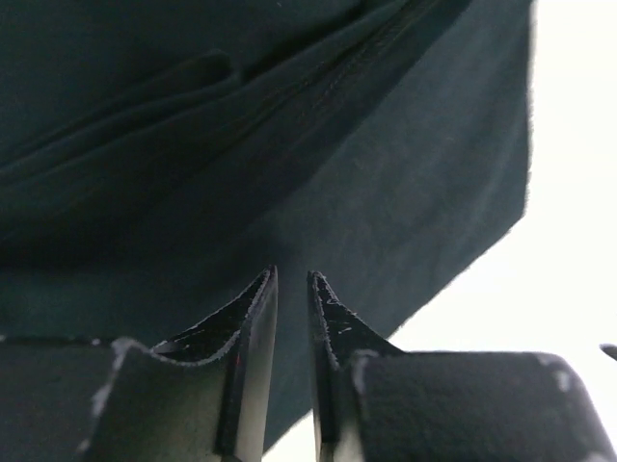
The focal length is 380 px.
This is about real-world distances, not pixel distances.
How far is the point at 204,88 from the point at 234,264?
7.6 centimetres

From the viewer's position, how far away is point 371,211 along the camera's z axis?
201 millimetres

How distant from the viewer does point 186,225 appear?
145 millimetres

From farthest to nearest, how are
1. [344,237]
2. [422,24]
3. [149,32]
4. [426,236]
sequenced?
[426,236], [344,237], [422,24], [149,32]

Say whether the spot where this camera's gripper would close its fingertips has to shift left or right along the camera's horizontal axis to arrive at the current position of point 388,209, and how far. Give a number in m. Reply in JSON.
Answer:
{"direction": "right", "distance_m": 0.051}

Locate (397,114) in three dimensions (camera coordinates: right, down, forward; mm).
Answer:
(43, -57, 180)

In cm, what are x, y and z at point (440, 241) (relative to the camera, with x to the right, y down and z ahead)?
(9.0, 0.5, 25.5)

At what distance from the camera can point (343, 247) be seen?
0.660ft

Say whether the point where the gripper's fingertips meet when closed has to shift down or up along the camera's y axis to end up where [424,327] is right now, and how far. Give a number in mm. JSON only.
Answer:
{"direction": "down", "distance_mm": 61}

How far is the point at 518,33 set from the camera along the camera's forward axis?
0.207m

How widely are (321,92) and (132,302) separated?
11.2 cm

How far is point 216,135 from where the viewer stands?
0.133 meters

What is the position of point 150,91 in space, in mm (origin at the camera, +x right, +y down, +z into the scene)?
(-49, -44, 116)

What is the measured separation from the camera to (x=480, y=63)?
19.9cm

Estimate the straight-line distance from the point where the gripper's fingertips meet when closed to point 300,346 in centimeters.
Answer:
8.4

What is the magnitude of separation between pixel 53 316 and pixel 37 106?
7.3cm

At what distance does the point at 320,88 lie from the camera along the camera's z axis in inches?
5.88

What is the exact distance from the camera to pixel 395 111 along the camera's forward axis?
17.9 cm

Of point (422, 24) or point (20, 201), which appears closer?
point (20, 201)

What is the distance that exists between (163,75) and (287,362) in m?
0.164

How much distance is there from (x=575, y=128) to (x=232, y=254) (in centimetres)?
30.1

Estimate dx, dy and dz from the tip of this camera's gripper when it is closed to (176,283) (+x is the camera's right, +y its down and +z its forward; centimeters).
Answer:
(-4.7, 0.3, 0.5)

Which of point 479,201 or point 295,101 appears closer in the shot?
point 295,101

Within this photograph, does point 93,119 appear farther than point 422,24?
No

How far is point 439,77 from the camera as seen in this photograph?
0.606 feet

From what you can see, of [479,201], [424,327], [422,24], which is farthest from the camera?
[424,327]

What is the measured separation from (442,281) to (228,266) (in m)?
0.184
